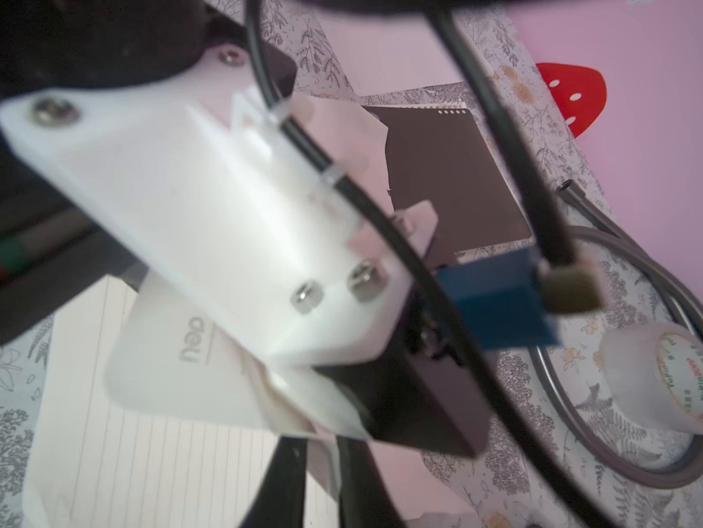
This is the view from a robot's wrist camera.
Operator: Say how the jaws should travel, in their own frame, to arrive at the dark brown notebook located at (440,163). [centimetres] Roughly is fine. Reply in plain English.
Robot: It needs 15 centimeters right, 2 centimeters up and 33 centimeters forward.
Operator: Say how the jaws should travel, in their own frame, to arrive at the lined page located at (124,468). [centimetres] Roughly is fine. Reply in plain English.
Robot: It needs 13 centimeters left, 11 centimeters down and 6 centimeters forward.
